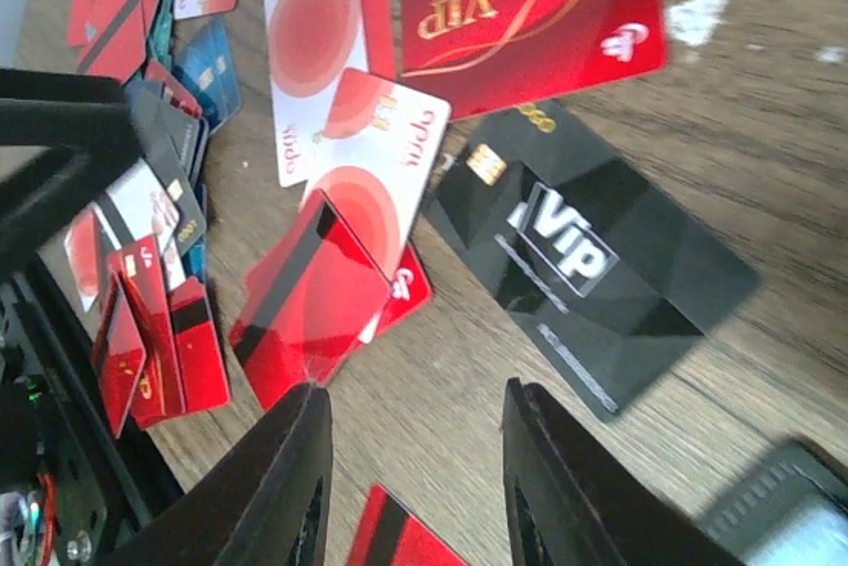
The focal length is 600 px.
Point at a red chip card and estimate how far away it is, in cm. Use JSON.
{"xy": [315, 287], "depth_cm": 22.3}
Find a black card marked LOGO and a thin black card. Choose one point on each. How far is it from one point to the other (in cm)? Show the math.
Black card marked LOGO: pixel (548, 221), depth ~ 16.5 cm
Thin black card: pixel (604, 272), depth ~ 15.4 cm
Gap across the image ~ 1.8 cm
Depth gap = 16.5 - 15.4 = 1.1 cm
Straight-line distance = sqrt(gap across the image**2 + depth gap**2) = sqrt(1.8**2 + 1.1**2) = 2.1 cm
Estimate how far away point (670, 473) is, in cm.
14.1
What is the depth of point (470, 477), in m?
0.177
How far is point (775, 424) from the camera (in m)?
0.128
